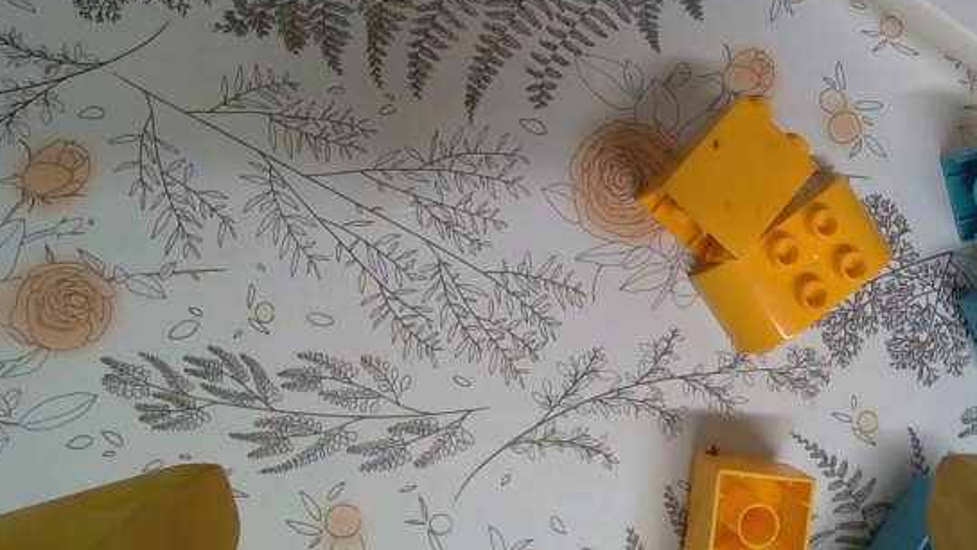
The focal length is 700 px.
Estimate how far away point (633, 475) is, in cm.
22.6
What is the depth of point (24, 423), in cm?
20.0
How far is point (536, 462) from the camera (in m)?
0.221
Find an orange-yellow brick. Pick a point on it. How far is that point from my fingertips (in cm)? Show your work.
Where the fingertips would meet: pixel (581, 491), depth ≈ 9.4 cm
Orange-yellow brick: pixel (823, 250), depth ≈ 22.1 cm
Ahead = object depth − fingertip depth = 22.1 − 9.4 = 12.7 cm
Right of the fingertips ≈ 7.9 cm
Down from the fingertips ≈ -2.9 cm
Total distance = √(ahead² + right² + down²) = √(12.7² + 7.9² + (-2.9)²) = 15.2 cm
